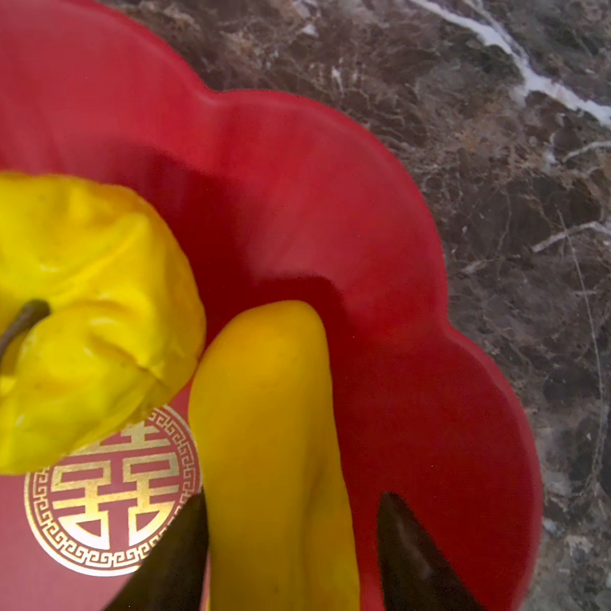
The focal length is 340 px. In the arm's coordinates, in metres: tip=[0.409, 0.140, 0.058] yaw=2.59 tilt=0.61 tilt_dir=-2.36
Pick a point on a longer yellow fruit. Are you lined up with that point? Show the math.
Longer yellow fruit: pixel (282, 548)
Where the gripper would land if lowered vertically: (288, 510)
Gap right in the picture ≈ -0.003 m
Gap up in the picture ≈ -0.002 m
Picture right, in the arm's axes = (cos(yaw), sin(yaw)) = (cos(2.59), sin(2.59)) = (-0.852, 0.524)
Picture up, in the arm's axes = (-sin(yaw), cos(yaw)) = (-0.524, -0.852)
Move = gap right × picture right + gap up × picture up = -0.003 × (-0.852, 0.524) + (-0.002) × (-0.524, -0.852) = (0.004, 0.000) m
New position = tip + move = (0.409, 0.140) + (0.004, 0.000) = (0.413, 0.140) m
Distance to move = √(0.004² + 0.000²) = 0.004 m
Lined up (within 0.02 m)? 0.004 < 0.02, so yes
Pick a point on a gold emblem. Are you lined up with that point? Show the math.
Gold emblem: pixel (103, 501)
Where the gripper would land if lowered vertically: (288, 510)
Gap right in the picture ≈ -0.059 m
Gap up in the picture ≈ -0.008 m, after correcting for the viewing angle (in raw pixels, the point is above the landing spot)
Picture right, in the arm's axes = (cos(yaw), sin(yaw)) = (cos(2.59), sin(2.59)) = (-0.852, 0.524)
Picture up, in the arm's axes = (-sin(yaw), cos(yaw)) = (-0.524, -0.852)
Move = gap right × picture right + gap up × picture up = -0.059 × (-0.852, 0.524) + (-0.008) × (-0.524, -0.852) = (0.054, -0.024) m
New position = tip + move = (0.409, 0.140) + (0.054, -0.024) = (0.463, 0.116) m
Distance to move = √(0.054² + (-0.024)²) = 0.059 m
Lined up (within 0.02 m)? 0.059 ≥ 0.02, so no
